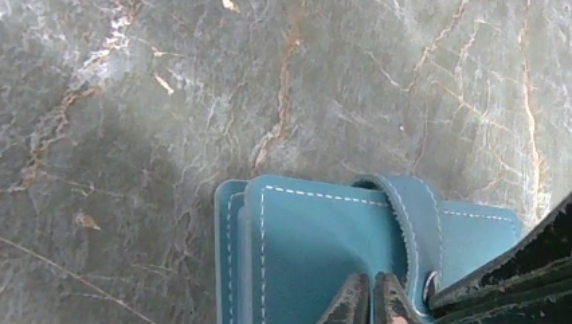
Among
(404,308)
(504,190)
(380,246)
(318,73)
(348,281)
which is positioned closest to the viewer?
(404,308)

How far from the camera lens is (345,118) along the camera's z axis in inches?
7.18

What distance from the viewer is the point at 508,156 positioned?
226 millimetres

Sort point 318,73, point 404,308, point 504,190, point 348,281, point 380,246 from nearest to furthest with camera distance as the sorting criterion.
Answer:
point 404,308, point 348,281, point 380,246, point 318,73, point 504,190

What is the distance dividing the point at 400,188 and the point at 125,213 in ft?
0.236

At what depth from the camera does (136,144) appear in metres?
0.144

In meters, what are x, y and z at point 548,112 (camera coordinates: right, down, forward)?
(0.120, -0.023, 0.253)

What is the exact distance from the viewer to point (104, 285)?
0.132m

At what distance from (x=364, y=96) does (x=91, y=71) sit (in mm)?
83

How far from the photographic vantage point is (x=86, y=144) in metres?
0.138

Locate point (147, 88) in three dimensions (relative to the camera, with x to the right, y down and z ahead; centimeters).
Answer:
(-3.3, -1.7, 14.9)

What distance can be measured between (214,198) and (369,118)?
0.063m

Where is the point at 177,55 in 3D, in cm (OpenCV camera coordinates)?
(-2.7, -2.7, 15.6)

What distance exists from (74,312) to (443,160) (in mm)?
130

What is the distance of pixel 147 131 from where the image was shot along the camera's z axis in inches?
5.77

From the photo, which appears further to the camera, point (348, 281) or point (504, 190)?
point (504, 190)

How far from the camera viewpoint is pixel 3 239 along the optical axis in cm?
12.4

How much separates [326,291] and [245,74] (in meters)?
0.064

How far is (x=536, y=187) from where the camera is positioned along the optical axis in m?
0.233

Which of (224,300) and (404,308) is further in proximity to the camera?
(224,300)

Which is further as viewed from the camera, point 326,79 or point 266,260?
point 326,79

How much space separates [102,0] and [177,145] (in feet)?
0.124

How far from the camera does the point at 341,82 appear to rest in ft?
0.610
